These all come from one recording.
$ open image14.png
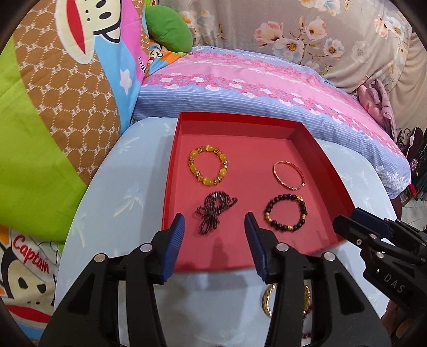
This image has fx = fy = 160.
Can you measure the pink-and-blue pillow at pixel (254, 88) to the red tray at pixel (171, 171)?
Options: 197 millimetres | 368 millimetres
368 millimetres
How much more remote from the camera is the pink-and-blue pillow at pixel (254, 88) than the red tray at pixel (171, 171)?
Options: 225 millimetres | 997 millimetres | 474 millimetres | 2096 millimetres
225 millimetres
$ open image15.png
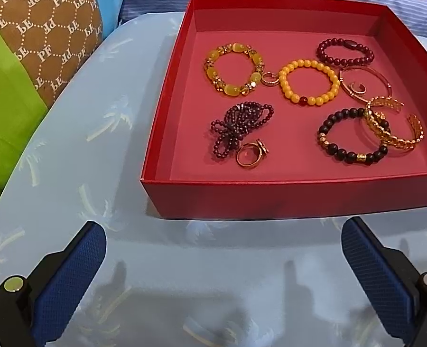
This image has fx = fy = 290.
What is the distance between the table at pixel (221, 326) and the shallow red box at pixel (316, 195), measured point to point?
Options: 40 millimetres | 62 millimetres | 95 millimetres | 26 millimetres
95 millimetres
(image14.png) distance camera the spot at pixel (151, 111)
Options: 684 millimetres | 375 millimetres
375 millimetres
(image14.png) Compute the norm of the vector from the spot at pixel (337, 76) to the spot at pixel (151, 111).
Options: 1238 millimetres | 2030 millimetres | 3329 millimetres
1238 millimetres
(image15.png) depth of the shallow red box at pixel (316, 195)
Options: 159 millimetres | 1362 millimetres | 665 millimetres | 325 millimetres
159 millimetres
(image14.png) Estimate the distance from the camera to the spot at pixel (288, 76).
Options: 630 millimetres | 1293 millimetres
630 millimetres
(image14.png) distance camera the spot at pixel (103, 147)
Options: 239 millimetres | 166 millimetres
239 millimetres
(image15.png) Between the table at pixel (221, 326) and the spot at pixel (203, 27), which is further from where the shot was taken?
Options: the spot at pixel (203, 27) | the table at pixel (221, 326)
the spot at pixel (203, 27)
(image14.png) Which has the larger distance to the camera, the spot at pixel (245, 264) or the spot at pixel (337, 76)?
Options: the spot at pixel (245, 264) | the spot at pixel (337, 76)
the spot at pixel (337, 76)
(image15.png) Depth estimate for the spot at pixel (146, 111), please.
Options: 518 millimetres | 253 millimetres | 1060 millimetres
253 millimetres
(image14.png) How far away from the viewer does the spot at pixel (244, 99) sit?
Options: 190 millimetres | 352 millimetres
352 millimetres
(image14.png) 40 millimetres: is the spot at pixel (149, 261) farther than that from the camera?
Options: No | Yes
Yes
